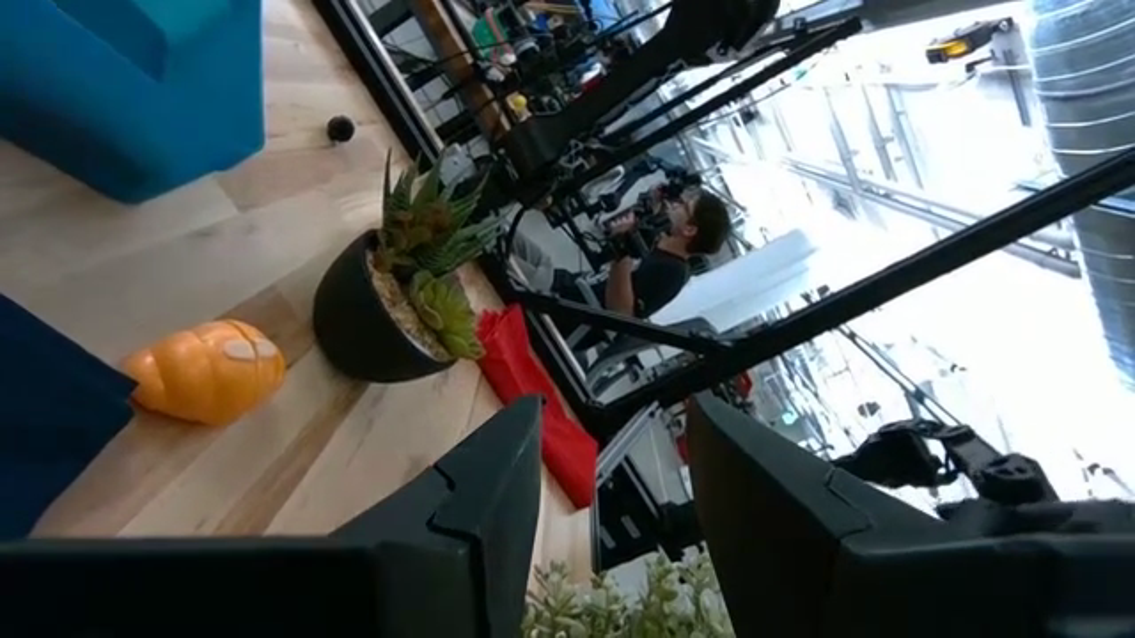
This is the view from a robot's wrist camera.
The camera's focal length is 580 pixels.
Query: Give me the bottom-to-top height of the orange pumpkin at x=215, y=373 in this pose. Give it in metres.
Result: As it sits, the orange pumpkin at x=215, y=373 is 0.035 m tall.
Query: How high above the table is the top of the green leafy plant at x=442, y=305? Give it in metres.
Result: Measured up from the table, the highest point of the green leafy plant at x=442, y=305 is at 0.080 m.
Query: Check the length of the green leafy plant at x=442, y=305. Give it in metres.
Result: The maximum extent of the green leafy plant at x=442, y=305 is roughly 0.063 m.
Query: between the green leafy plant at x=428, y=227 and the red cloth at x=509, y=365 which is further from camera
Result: Measured from the camera, the farther of the green leafy plant at x=428, y=227 and the red cloth at x=509, y=365 is the red cloth.
